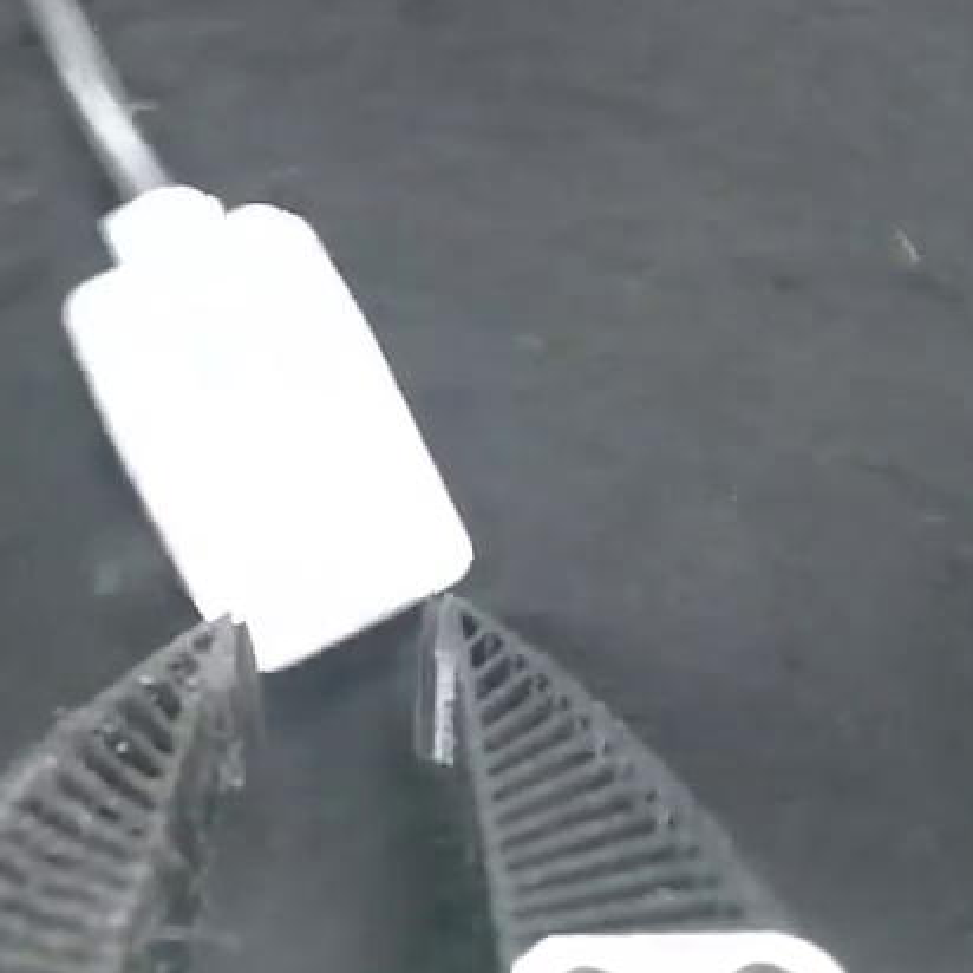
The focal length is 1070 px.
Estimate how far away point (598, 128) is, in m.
0.14
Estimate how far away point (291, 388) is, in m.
0.14
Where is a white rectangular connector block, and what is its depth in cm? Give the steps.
Location: (251, 405)
Opposite edges: (146, 195), (363, 628)
Apparent size = √((363 - 146)² + (628 - 195)²) = 484 px
Real size ≈ 6.2 cm
Depth = focal length · real size / apparent size = 1070 · 6.2 / 484 = 13.7 cm
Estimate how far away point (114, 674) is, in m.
0.14
